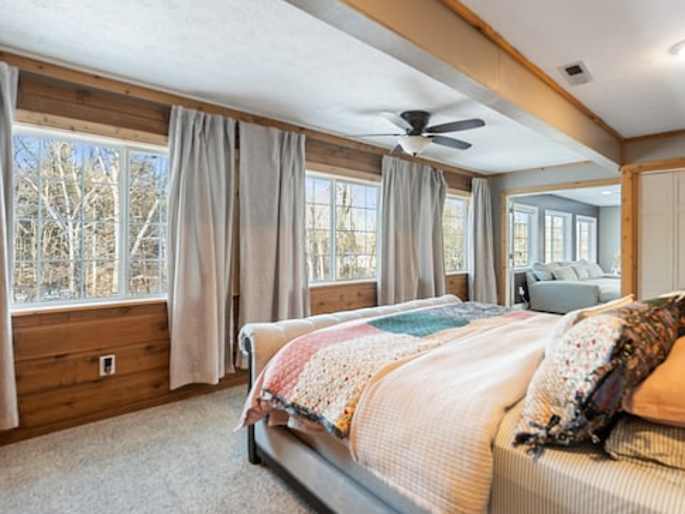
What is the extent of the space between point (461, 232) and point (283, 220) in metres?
3.27

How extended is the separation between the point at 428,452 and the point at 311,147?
3422 mm

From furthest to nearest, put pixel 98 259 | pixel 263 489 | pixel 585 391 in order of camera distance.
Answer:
pixel 98 259 > pixel 263 489 > pixel 585 391

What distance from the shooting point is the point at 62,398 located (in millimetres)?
2779

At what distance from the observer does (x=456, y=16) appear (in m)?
1.88

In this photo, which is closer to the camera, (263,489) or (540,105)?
(263,489)

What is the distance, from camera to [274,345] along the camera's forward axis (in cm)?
218

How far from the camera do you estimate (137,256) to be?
318 centimetres

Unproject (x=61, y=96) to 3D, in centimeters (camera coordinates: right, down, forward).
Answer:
(-189, -109, 274)

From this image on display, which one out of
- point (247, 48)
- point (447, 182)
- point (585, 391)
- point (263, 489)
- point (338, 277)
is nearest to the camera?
point (585, 391)

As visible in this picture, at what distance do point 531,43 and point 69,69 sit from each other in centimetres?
294

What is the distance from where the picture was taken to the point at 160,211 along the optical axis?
10.7 feet

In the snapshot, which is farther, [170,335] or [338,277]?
[338,277]

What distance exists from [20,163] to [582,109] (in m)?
4.22

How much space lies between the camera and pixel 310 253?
4266mm

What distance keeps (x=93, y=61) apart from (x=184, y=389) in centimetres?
245

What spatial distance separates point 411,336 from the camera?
2.07m

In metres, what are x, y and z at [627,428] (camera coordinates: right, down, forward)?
(0.78, 0.47, 1.05)

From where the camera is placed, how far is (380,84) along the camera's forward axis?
285cm

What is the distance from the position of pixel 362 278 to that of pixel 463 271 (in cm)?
201

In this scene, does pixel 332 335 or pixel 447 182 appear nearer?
pixel 332 335

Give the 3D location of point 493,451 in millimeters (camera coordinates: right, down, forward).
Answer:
(449, 572, 1164)

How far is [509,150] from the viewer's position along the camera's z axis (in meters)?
4.59
